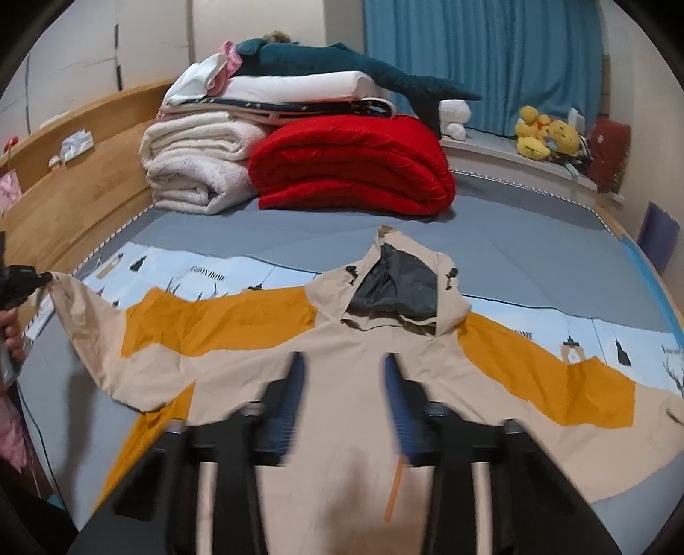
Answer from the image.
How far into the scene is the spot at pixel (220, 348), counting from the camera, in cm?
Around 36.8 cm.
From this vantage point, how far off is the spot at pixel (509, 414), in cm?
Around 26.3 cm.
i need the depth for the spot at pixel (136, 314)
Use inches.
Around 14.4 in.
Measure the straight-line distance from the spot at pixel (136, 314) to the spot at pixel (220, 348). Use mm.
Around 188 mm.
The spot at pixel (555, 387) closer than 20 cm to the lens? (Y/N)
N.
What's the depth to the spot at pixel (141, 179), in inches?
Around 32.3 in.
